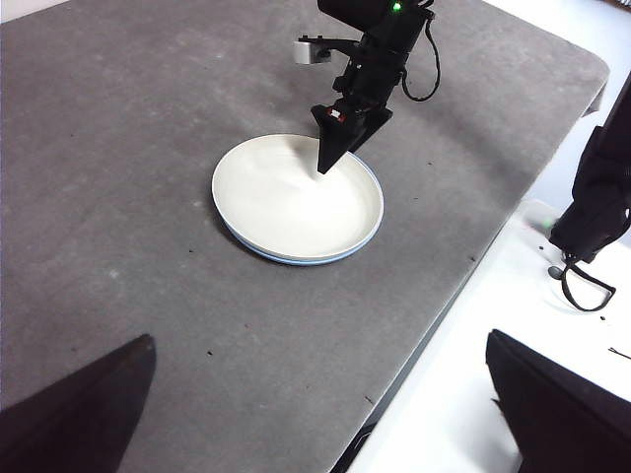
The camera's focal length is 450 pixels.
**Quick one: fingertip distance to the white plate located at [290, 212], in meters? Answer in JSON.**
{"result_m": 0.418}

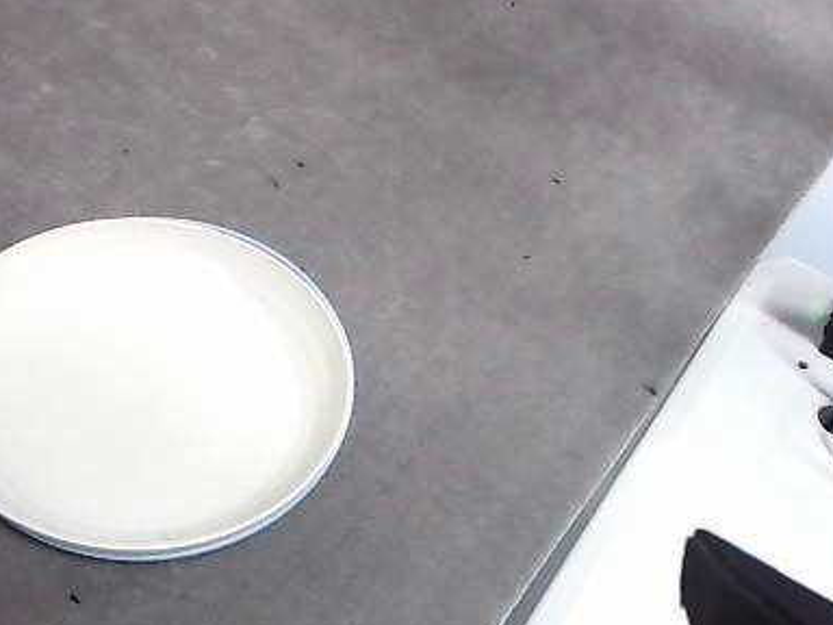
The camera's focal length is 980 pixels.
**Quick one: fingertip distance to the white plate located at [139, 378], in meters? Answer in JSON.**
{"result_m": 0.391}

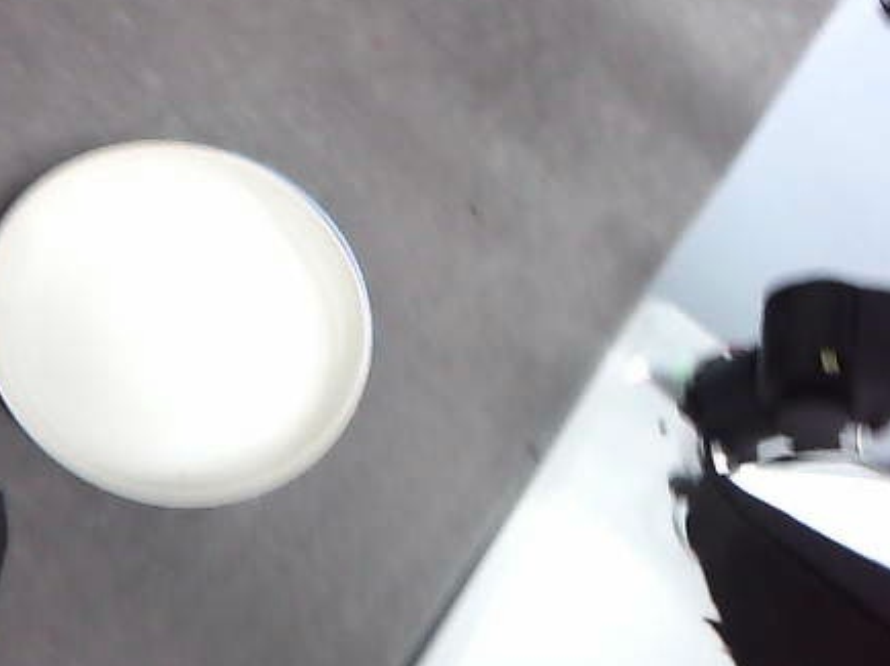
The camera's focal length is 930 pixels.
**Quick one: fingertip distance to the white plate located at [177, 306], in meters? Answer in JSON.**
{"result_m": 0.394}

